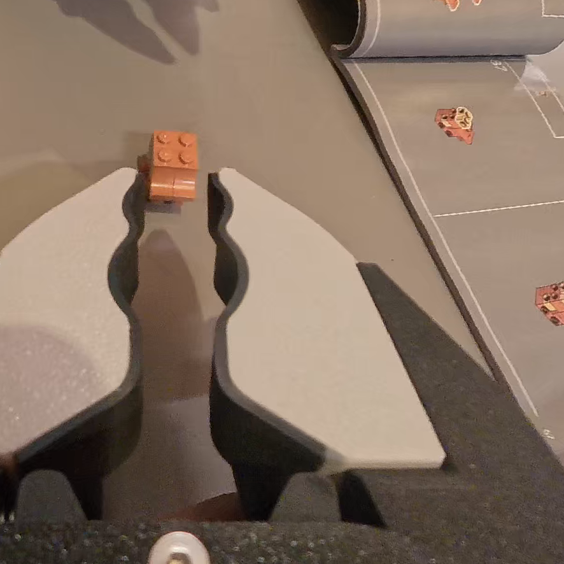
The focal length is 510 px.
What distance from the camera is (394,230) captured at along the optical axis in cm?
23.0

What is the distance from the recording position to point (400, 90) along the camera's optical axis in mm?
263

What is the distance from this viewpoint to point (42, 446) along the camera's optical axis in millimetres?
62

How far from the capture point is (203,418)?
6.57 inches

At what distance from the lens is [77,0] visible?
0.706 feet

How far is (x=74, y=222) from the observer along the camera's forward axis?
0.317 feet

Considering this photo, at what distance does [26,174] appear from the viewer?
0.17 metres

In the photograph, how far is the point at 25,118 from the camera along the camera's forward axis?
0.18 m

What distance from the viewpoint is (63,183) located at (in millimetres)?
178

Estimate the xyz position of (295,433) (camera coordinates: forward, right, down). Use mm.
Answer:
(71, 0, 19)
